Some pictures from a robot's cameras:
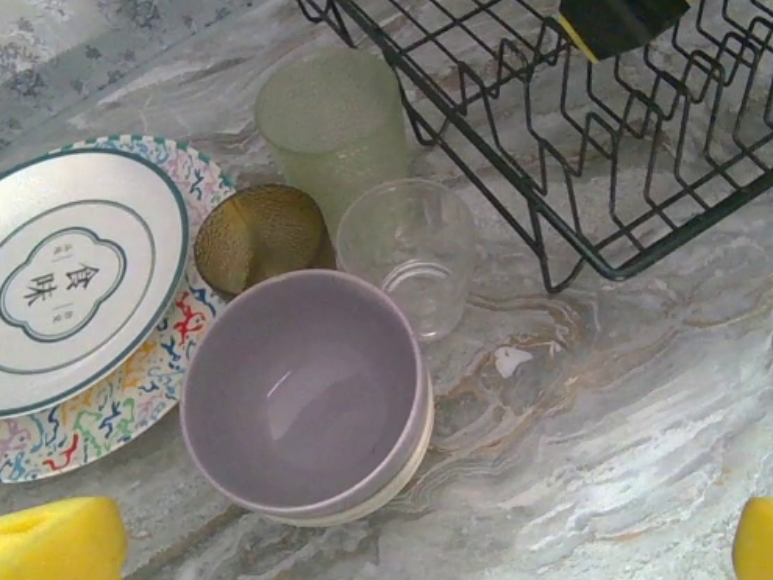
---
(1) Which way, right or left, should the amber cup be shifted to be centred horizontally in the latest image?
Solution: Right.
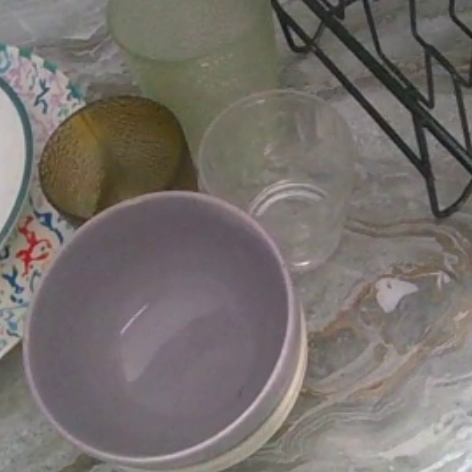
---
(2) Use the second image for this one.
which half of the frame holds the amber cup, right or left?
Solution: Left.
